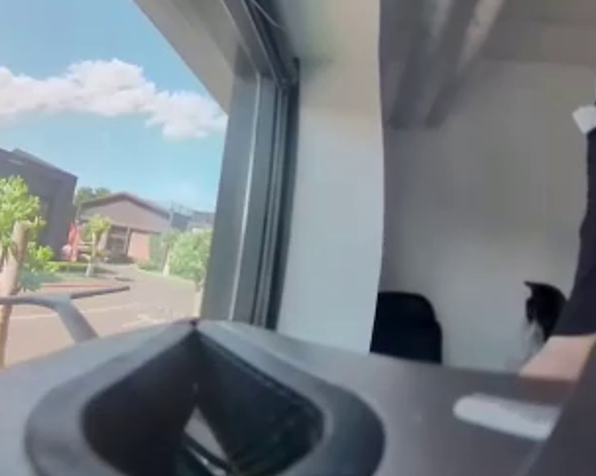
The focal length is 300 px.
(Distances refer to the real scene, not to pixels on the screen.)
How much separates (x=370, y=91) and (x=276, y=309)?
2.166ft

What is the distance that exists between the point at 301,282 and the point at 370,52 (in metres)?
0.684

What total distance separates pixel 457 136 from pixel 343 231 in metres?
1.396

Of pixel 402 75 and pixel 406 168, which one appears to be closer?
pixel 402 75

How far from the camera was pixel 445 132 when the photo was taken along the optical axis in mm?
1775

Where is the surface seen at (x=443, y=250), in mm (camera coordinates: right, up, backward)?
(814, -87, -1748)

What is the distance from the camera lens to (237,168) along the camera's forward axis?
0.788m

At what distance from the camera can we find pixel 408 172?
1793 mm

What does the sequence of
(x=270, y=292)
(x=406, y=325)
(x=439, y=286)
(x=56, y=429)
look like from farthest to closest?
1. (x=439, y=286)
2. (x=406, y=325)
3. (x=270, y=292)
4. (x=56, y=429)

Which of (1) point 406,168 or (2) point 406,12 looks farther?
(1) point 406,168

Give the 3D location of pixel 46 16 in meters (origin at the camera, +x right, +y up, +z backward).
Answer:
(-0.315, 0.297, -0.229)

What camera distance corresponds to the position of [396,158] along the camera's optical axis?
1.801 m

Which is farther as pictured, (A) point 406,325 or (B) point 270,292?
(A) point 406,325

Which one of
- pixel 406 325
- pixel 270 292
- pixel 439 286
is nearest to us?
pixel 270 292

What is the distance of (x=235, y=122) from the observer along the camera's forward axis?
79.3cm

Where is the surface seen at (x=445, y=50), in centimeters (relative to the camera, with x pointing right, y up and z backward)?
(63.9, 69.2, -107.7)

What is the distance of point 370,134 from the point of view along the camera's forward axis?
2.718 feet

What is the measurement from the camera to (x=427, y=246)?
1.753 metres

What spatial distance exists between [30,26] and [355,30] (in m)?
0.775

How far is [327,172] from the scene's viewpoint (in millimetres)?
829

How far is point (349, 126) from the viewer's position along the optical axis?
32.88 inches

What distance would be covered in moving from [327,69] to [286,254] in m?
0.566

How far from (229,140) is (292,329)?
533 millimetres
